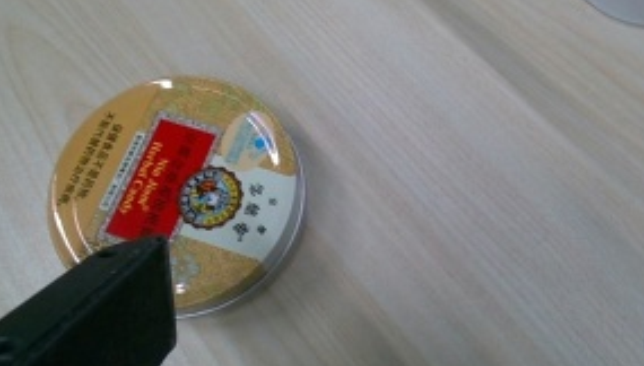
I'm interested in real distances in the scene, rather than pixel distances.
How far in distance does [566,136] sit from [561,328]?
6.3cm

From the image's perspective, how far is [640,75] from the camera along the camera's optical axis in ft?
0.540

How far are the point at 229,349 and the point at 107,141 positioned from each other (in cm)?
7.0

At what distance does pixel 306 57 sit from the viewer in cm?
17.9

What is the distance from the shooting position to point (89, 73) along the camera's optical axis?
0.604 feet

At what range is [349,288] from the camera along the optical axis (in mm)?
148

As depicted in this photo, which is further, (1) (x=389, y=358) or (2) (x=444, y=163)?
(2) (x=444, y=163)

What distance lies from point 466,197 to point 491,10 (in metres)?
0.074

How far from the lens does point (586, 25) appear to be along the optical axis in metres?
0.174

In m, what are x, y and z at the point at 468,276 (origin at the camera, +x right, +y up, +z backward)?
(0.045, -0.029, -0.145)

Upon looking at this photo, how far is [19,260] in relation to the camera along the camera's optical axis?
0.528ft

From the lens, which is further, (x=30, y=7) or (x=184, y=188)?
(x=30, y=7)

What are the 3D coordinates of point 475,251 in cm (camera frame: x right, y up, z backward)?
(4.8, -2.1, -14.8)

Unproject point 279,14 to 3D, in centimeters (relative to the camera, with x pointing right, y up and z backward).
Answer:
(-1.5, 6.2, -18.6)

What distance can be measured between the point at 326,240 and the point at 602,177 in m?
0.092

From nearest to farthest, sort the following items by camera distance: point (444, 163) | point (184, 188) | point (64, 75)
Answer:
point (184, 188), point (444, 163), point (64, 75)

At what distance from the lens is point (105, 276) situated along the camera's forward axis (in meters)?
0.073

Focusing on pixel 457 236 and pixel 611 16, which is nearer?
pixel 457 236

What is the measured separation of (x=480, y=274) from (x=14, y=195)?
153mm

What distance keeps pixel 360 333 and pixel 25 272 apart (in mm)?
106

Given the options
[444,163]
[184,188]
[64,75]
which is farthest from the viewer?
[64,75]

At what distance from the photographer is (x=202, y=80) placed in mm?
151

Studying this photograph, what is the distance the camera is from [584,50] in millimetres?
170
